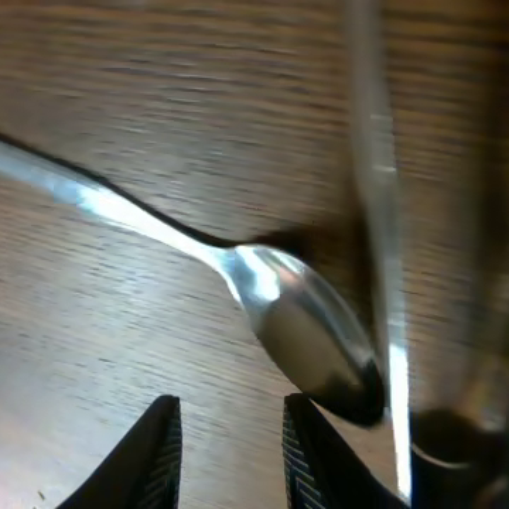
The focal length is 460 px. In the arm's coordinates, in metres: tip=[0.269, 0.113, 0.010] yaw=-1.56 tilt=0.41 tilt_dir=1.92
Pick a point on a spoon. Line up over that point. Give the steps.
Spoon: pixel (306, 324)
Where the gripper would land: (263, 354)
Gap right in the picture: about 0.009 m
Gap up in the picture: about 0.014 m
Picture right, in the arm's axes = (cos(yaw), sin(yaw)) = (cos(-1.56), sin(-1.56)) = (0.011, -1.000)
Picture up, in the arm's axes = (-sin(yaw), cos(yaw)) = (1.000, 0.011)
Move = gap right * picture right + gap up * picture up = 0.009 * (0.011, -1.000) + 0.014 * (1.000, 0.011) = (0.014, -0.009) m
Target = tip + move = (0.269, 0.113) + (0.014, -0.009) = (0.283, 0.104) m
Distance to move = sqrt(0.014^2 + (-0.009)^2) = 0.017 m
Lined up before moving (within 0.02 m)? 0.017 < 0.02, so yes
